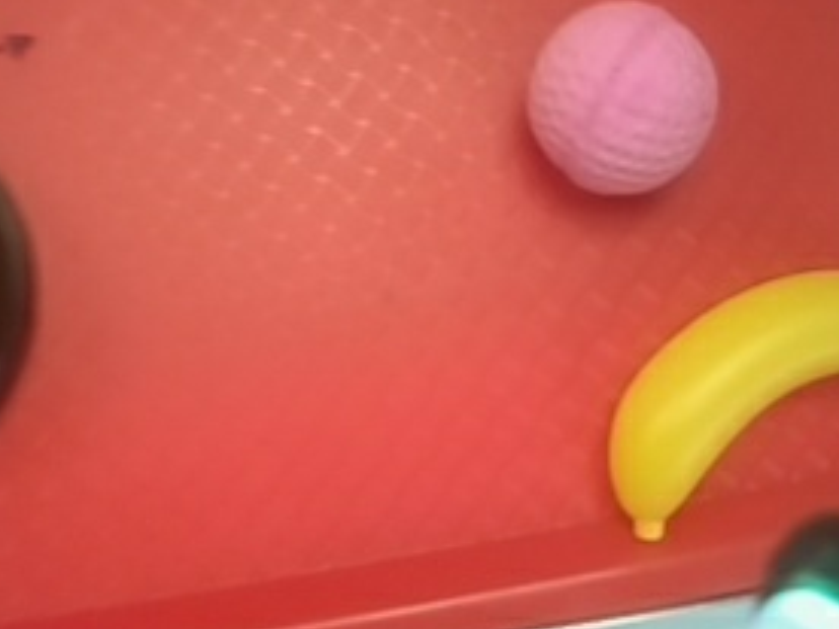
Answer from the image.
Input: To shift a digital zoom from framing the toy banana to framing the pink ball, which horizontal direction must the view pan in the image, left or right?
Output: Left.
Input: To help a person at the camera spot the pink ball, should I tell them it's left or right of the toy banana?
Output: Left.
